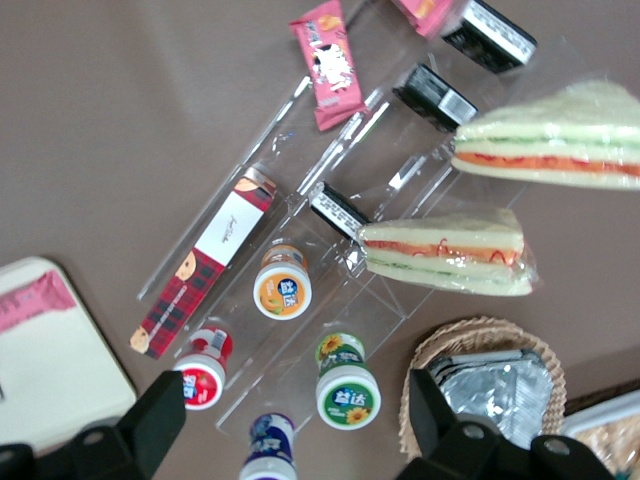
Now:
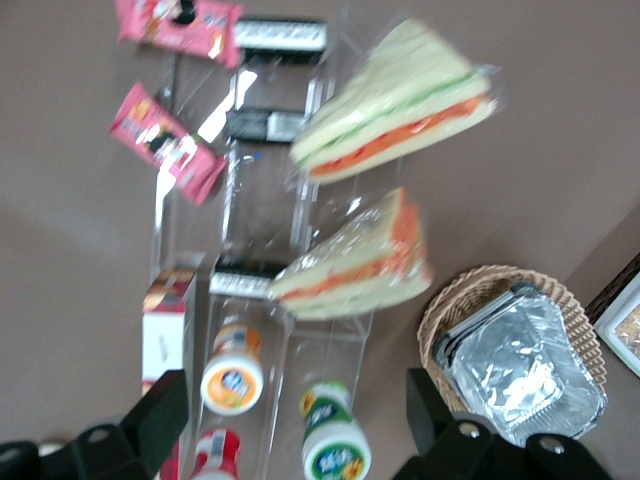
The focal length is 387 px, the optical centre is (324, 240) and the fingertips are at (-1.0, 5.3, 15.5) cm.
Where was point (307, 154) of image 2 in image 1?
[470, 138]
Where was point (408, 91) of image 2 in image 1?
[601, 132]
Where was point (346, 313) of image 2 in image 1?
[421, 284]
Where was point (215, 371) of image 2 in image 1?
[279, 272]
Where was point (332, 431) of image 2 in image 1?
[360, 373]
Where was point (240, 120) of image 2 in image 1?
[427, 79]
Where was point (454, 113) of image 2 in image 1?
[622, 170]
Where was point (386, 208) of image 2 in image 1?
[505, 218]
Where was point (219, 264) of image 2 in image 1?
[327, 187]
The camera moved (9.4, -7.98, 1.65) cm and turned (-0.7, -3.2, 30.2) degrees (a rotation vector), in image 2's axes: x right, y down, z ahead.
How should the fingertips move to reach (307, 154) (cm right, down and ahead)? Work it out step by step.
Same point in image 1: (470, 138)
Lens distortion: small
With the camera's turn undone = (470, 138) rotated by (0.7, 3.2, -30.2) degrees = (420, 65)
Parallax in x = 420 - 307 = 113 px
Pixels from centre = 420 - 324 = 96 px
Depth = (focal length × move right - pixels from centre × move ahead) / parallax = (387 × 9.4 - 96 × 1.65) / 113 = (3637.8 - 158.4) / 113 = 3479.4 / 113 = 30.8 cm
Right of the camera = (x - centre x) × depth / focal length = (307 - 324) × 30.8 / 387 = -1.4 cm
Down from the camera = (y - centre y) × depth / focal length = (154 - 240) × 30.8 / 387 = -6.8 cm
Offset = (right, down, depth) - fingertips = (-1.4, -6.8, 30.8) - (-1.0, 5.3, 15.5) = (-0.4, -12.1, 15.3) cm
Between the fingers? no
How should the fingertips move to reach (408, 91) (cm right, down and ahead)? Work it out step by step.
Same point in image 1: (601, 132)
Lens distortion: small
With the camera's turn undone = (601, 132) rotated by (0.7, 3.2, -30.2) degrees = (537, -13)
Parallax in x = 537 - 408 = 129 px
Pixels from centre = 537 - 324 = 213 px
Depth = (focal length × move right - pixels from centre × move ahead) / parallax = (387 × 9.4 - 213 × 1.65) / 129 = (3637.8 - 351.45) / 129 = 3286.35 / 129 = 25.5 cm
Right of the camera = (x - centre x) × depth / focal length = (408 - 324) × 25.5 / 387 = 5.5 cm
Down from the camera = (y - centre y) × depth / focal length = (91 - 240) × 25.5 / 387 = -9.8 cm
Offset = (right, down, depth) - fingertips = (5.5, -9.8, 25.5) - (-1.0, 5.3, 15.5) = (6.5, -15.1, 10.0) cm
Between the fingers? no
